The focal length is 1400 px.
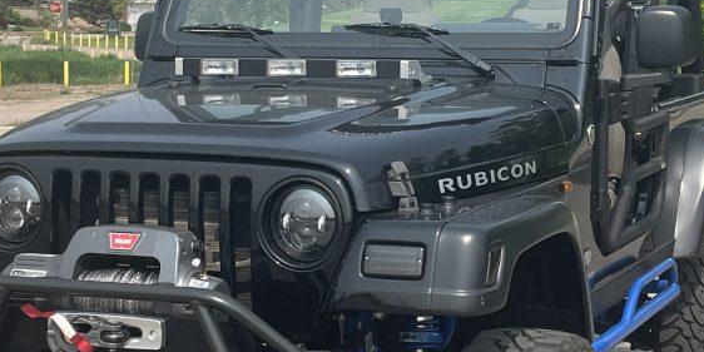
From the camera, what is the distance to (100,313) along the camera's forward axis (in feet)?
11.1

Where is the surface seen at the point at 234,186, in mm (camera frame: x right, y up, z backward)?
(-295, -25, -3510)

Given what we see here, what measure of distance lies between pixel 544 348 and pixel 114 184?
1.20m

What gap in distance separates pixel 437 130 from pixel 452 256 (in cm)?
62

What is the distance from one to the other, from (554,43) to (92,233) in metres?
1.95

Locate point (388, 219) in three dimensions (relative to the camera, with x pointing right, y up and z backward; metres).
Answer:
(0.09, -0.11, -3.46)

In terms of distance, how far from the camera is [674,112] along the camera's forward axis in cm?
569

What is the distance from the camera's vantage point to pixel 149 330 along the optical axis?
3321 mm

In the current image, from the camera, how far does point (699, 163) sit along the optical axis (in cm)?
547

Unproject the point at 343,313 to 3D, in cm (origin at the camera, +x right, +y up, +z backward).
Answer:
(-2, -35, -357)

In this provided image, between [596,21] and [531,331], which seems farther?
[596,21]

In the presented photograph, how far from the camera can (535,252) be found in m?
4.11

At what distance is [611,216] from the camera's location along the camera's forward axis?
4976 millimetres

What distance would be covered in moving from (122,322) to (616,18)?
2.70 m

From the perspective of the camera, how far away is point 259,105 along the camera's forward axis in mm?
4130

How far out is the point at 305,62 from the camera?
4768 millimetres

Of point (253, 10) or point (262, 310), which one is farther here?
point (253, 10)

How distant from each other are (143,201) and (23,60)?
31.5 meters

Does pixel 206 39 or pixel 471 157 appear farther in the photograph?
pixel 206 39

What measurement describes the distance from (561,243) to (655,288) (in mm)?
1434

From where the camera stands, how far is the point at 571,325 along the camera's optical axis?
4.15m
